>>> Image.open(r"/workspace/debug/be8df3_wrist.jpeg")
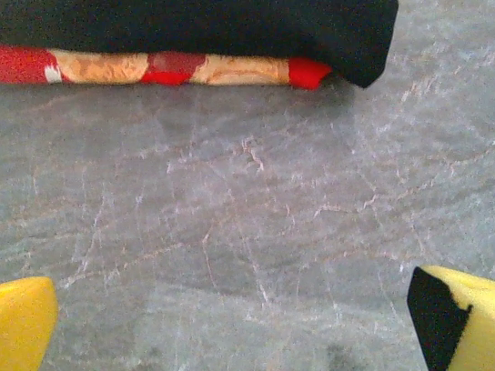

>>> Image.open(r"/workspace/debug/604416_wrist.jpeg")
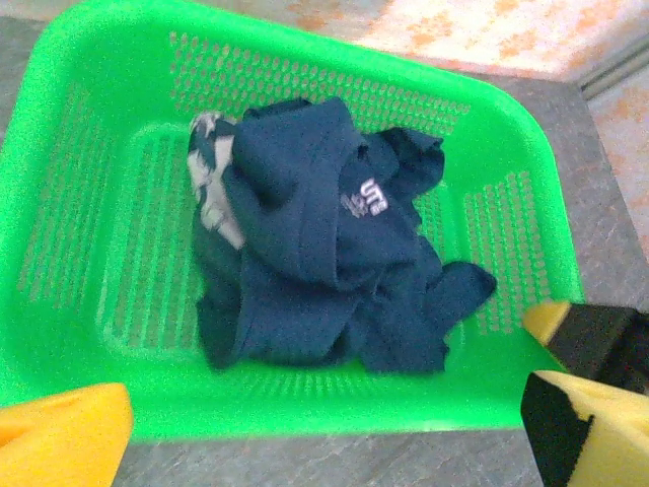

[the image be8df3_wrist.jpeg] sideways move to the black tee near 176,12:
Left: 2.7 centimetres.
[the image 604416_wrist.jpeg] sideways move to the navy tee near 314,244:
Left: 0.6 centimetres.
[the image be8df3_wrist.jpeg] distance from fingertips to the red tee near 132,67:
14.9 centimetres.
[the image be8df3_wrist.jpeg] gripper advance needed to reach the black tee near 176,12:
11.6 centimetres.
